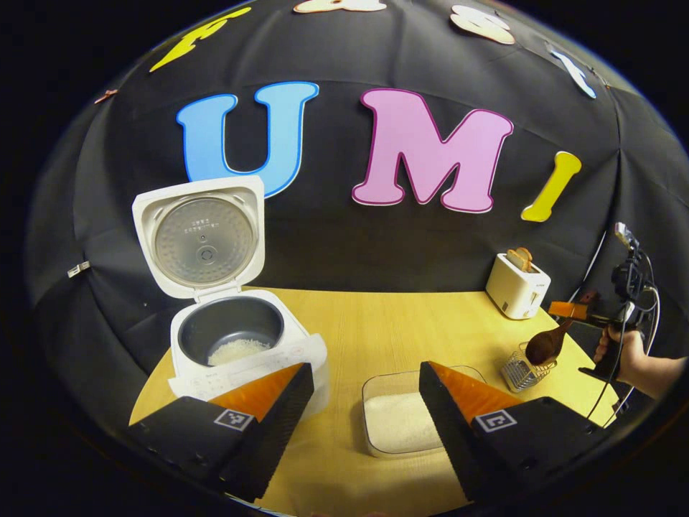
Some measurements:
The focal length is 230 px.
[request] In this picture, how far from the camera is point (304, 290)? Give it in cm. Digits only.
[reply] 69.4
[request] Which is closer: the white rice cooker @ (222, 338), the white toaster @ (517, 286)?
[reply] white rice cooker
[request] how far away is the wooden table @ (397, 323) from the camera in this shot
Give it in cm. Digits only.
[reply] 58.3
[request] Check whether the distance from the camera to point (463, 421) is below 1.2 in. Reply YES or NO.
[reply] NO.
